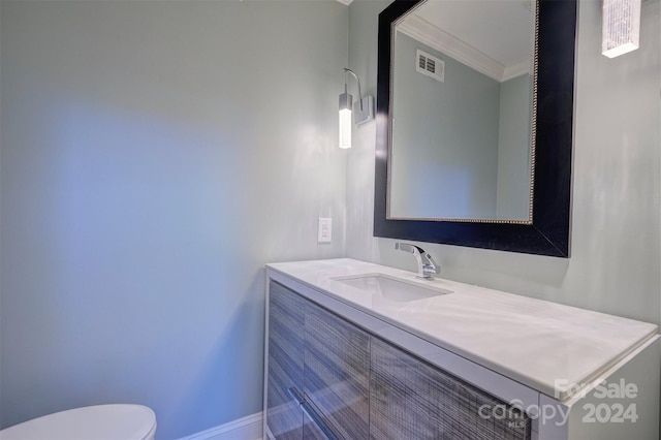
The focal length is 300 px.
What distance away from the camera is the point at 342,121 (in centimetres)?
149

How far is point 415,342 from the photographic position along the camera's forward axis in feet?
2.05

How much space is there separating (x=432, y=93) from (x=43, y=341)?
69.6 inches

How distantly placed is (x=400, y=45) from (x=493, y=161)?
75cm

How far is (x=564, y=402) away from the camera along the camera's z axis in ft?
1.36

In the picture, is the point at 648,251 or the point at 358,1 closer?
the point at 648,251

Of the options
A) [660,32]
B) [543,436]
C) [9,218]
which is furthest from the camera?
[9,218]

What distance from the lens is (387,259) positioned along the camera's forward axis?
145cm

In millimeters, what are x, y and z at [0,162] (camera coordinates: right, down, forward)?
(-1108, -192, 1007)

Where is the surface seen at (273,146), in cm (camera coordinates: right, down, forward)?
(-29, -37, 151)

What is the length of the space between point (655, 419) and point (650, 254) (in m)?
0.37

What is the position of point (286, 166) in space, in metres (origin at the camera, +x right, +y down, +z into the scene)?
(-0.23, -0.27, 1.55)

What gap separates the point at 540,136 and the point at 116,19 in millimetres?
1571

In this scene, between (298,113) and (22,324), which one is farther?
(298,113)

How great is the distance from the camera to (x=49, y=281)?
108cm

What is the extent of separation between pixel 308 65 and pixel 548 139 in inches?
47.7

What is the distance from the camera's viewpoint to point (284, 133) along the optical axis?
1.54m

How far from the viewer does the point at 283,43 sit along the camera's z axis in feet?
5.03

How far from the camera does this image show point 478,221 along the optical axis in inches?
41.0

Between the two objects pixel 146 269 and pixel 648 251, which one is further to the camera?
pixel 146 269

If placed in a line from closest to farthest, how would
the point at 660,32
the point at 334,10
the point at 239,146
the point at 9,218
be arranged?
the point at 660,32 → the point at 9,218 → the point at 239,146 → the point at 334,10

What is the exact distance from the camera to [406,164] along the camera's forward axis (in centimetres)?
138

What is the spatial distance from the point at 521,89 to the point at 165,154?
1338 mm
